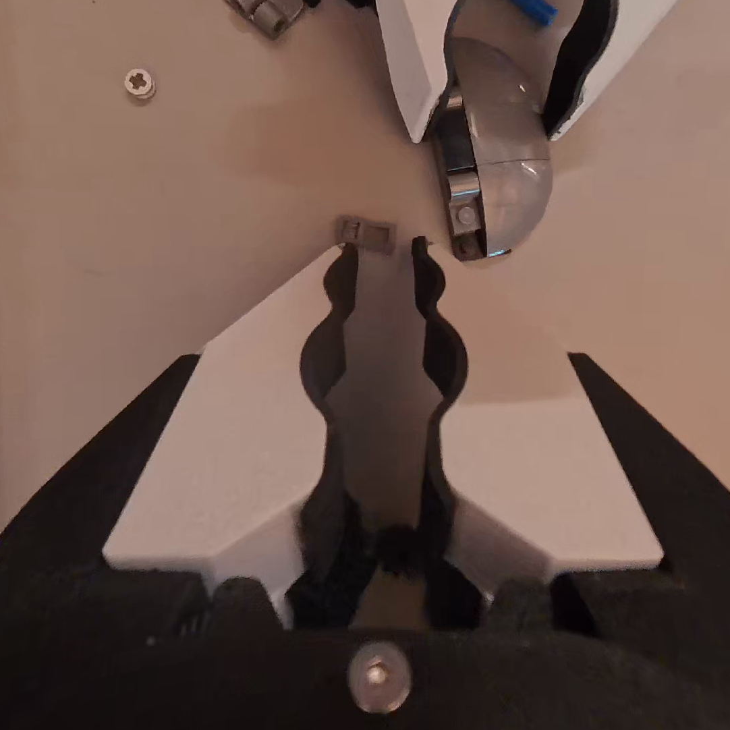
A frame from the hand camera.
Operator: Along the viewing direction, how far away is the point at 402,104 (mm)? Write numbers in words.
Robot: one hundred thirty-five millimetres
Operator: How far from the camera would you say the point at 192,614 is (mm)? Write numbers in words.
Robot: sixty-five millimetres
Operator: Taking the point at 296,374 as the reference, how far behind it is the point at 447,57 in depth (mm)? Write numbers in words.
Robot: twenty-eight millimetres
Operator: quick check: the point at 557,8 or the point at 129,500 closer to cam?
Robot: the point at 129,500
